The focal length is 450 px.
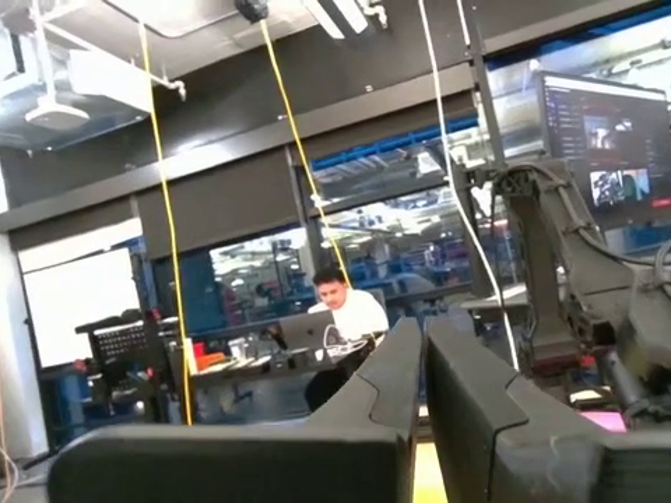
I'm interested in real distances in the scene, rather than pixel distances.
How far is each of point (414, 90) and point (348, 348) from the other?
1.788 meters

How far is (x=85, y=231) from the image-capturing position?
3776mm

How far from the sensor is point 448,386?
78 millimetres

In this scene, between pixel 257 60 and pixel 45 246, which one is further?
pixel 45 246

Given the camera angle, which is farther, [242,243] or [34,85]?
[242,243]

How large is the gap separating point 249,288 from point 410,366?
11.418ft

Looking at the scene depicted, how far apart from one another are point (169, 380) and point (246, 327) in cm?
127.2

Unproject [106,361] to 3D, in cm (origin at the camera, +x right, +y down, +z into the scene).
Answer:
(-109.9, 53.2, 227.7)

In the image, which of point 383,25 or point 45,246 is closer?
point 383,25

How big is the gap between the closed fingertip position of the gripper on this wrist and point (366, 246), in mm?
3144

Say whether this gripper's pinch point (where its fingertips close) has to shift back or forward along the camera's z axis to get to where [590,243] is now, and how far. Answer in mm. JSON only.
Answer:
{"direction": "forward", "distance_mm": 338}

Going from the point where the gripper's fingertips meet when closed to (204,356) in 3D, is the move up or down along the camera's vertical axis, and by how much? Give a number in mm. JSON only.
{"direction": "down", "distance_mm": 512}

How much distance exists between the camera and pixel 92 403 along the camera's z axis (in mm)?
2339

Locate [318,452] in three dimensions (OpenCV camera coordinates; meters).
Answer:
(-0.001, 0.016, 0.035)

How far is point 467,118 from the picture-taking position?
9.667 feet

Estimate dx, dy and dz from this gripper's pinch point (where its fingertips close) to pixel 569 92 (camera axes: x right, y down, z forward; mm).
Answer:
(480, -359, 815)

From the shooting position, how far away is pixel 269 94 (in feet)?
10.710

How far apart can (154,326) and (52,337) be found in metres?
2.001

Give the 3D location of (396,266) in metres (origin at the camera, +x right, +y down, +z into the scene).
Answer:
(0.437, 0.104, 3.189)

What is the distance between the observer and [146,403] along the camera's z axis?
91.17 inches

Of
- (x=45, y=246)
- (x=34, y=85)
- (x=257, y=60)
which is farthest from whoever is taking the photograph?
(x=45, y=246)

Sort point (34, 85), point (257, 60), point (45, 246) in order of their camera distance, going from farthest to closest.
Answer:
point (45, 246) > point (257, 60) > point (34, 85)

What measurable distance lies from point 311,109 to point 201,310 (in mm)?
1740

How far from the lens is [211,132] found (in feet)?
11.206

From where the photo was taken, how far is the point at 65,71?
274.3cm

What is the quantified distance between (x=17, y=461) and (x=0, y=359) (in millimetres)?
804

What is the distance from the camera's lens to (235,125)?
11.000 ft
